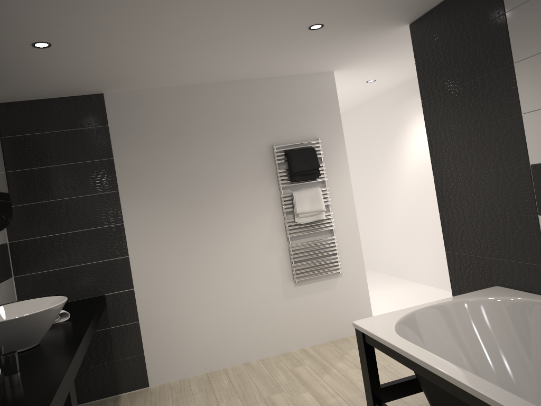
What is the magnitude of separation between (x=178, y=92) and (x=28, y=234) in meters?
1.71

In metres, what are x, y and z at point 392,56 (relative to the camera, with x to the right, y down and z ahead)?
(1.12, -1.21, 4.32)

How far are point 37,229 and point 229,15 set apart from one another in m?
2.38

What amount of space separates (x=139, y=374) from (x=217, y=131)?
2.18 metres

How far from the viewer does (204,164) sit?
4.16 m

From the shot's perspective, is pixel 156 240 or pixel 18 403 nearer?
pixel 18 403

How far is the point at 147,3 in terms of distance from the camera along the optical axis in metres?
2.40

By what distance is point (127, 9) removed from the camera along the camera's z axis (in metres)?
2.42

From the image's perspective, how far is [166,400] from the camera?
144 inches

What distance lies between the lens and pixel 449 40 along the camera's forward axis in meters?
3.03

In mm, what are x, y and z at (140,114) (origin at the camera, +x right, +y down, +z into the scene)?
(-1125, -632, 4045)

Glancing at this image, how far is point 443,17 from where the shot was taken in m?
3.05

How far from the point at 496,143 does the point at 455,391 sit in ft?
5.07

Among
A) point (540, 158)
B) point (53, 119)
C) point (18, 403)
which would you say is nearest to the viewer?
point (18, 403)

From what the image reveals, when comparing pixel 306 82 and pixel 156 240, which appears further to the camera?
pixel 306 82

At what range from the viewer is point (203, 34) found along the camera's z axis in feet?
9.69

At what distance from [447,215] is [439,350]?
1.06 m

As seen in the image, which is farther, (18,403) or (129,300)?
(129,300)

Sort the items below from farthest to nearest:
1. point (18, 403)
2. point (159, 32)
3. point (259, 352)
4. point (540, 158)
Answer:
1. point (259, 352)
2. point (159, 32)
3. point (540, 158)
4. point (18, 403)

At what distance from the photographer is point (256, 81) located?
432 centimetres

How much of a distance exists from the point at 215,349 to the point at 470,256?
7.49ft

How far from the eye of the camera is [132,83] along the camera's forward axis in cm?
383

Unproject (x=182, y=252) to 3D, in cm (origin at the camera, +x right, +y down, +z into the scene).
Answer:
(-77, 57, 408)
